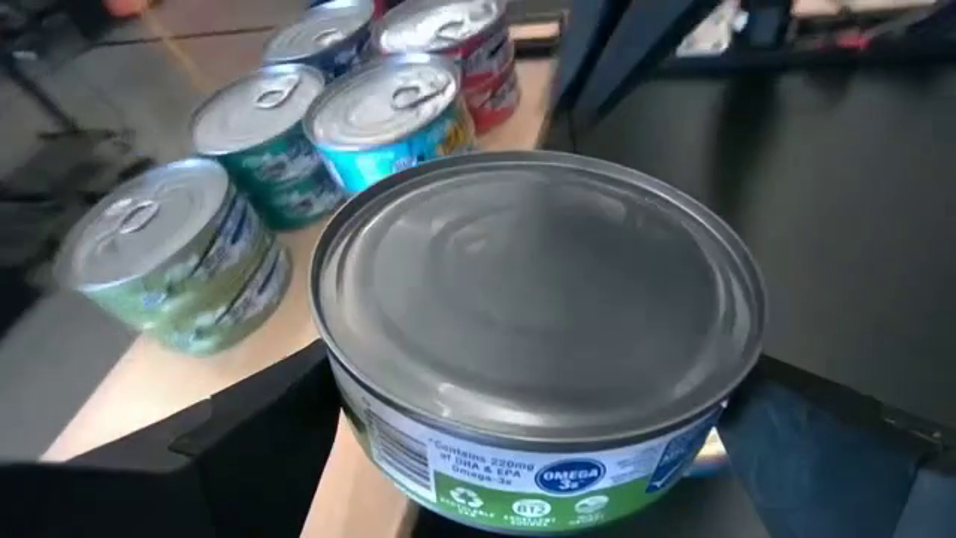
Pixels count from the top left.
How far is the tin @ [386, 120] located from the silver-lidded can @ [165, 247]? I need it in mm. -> 117 mm
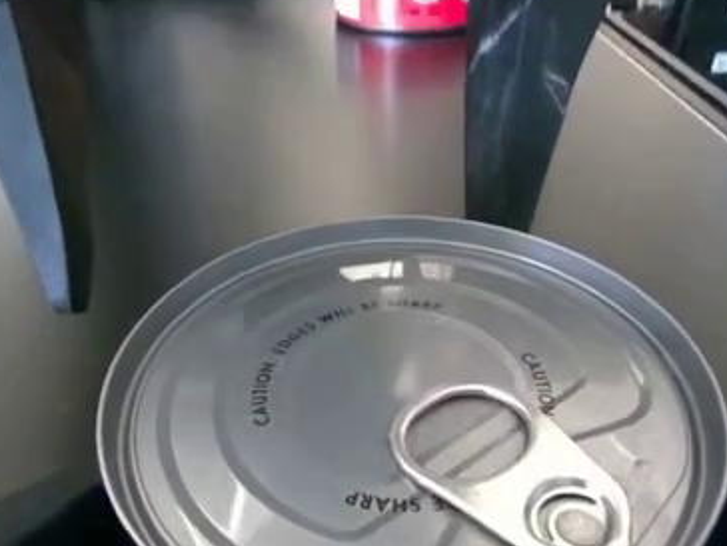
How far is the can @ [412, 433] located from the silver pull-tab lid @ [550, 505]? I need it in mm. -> 19 mm
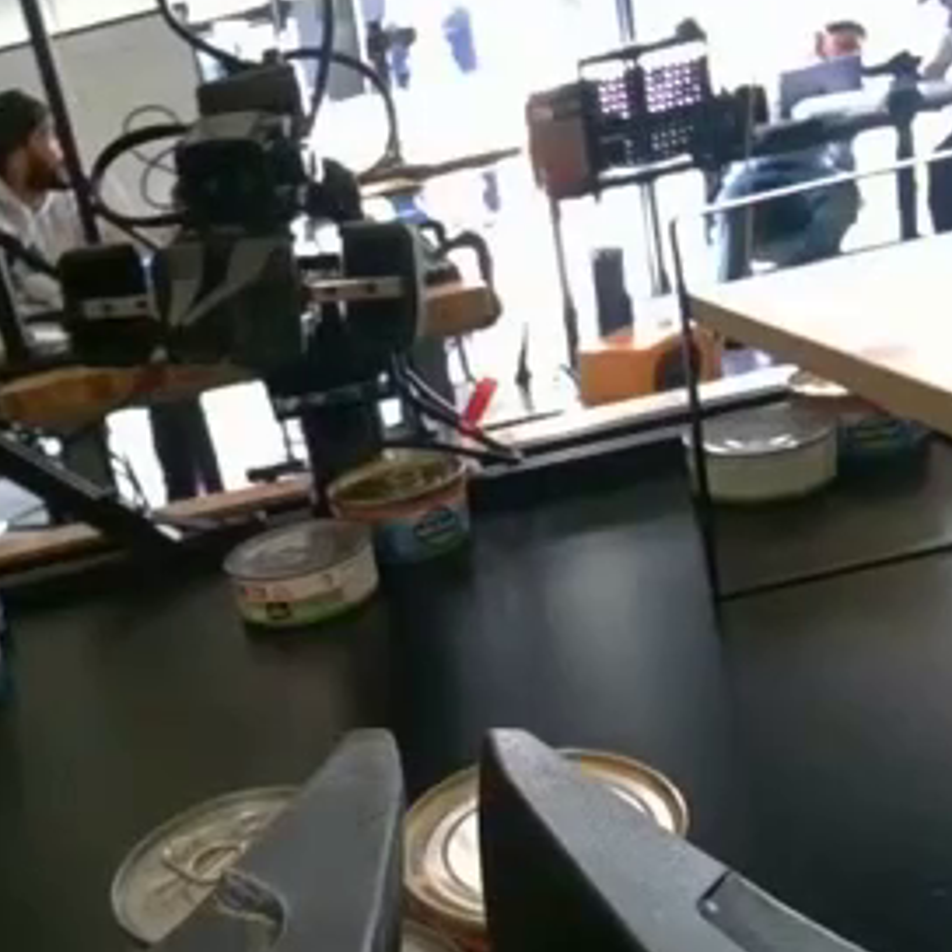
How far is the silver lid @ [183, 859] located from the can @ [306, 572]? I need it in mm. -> 270 mm
